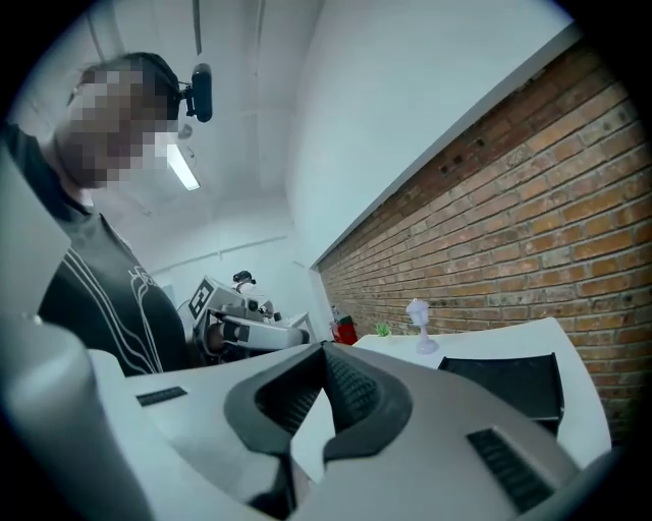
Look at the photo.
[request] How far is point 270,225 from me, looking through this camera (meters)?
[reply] 2.54m
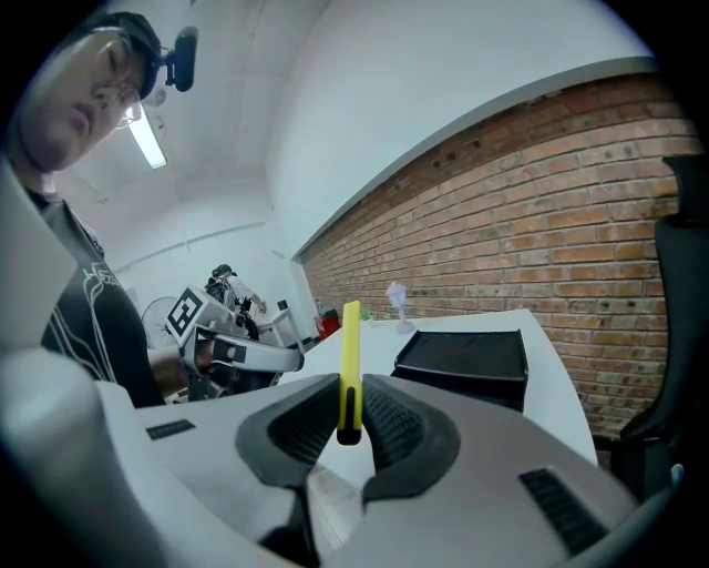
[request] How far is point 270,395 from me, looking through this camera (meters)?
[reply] 0.07m
